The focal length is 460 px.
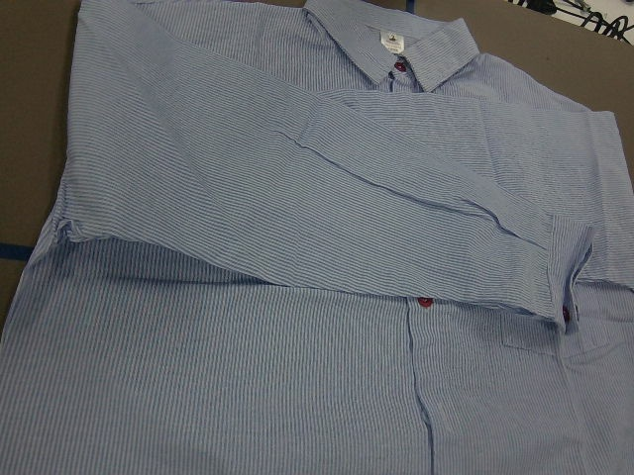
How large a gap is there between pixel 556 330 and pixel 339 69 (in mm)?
304

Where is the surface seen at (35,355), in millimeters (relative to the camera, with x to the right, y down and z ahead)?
(-165, 68, 269)

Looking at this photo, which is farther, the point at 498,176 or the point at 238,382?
the point at 498,176

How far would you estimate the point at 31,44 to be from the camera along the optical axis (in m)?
0.34

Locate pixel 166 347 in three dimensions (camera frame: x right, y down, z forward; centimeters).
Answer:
(-9.6, 6.9, 29.3)

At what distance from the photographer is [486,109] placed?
0.47m

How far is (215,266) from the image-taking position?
1.070 feet

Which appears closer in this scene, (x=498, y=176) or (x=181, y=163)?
(x=181, y=163)

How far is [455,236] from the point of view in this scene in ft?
1.29

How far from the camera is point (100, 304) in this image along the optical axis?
0.29 metres

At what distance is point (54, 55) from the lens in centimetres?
34.6

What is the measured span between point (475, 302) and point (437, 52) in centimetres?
26.9

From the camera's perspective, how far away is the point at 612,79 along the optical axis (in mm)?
577

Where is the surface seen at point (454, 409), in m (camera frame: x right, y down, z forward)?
(0.100, 0.124, 0.336)

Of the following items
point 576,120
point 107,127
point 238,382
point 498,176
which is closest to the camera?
point 238,382

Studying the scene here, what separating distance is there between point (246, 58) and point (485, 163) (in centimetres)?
24.4

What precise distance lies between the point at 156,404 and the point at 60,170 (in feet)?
0.56

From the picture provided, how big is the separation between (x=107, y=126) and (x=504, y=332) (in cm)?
34.6

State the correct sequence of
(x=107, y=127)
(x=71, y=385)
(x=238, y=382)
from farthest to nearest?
(x=107, y=127), (x=238, y=382), (x=71, y=385)

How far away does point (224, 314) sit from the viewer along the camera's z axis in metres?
0.31

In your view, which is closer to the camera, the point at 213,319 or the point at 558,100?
the point at 213,319

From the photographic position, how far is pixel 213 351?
301mm

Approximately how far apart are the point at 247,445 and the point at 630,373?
0.34m
